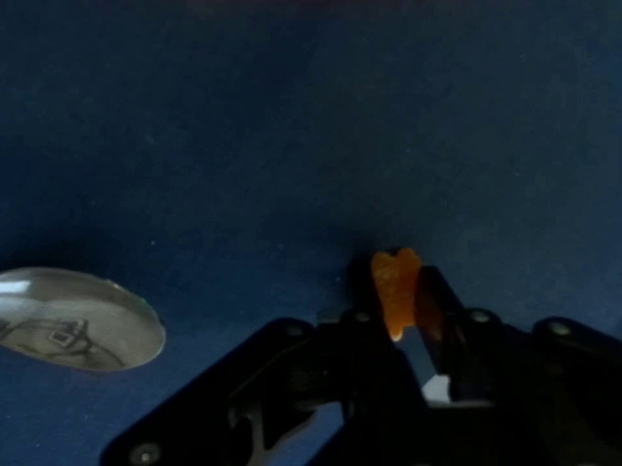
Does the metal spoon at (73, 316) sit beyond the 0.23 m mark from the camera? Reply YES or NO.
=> NO
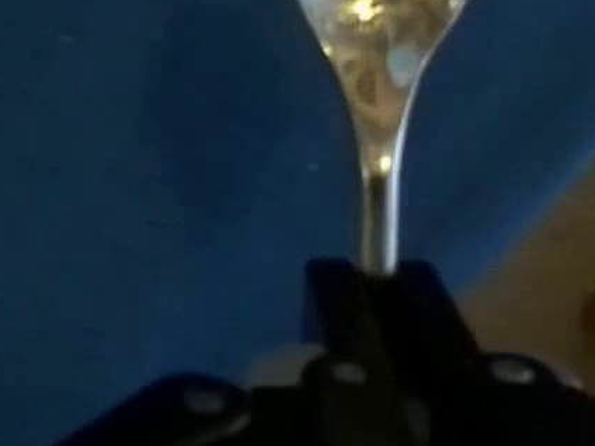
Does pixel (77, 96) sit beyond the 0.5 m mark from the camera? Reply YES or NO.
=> NO
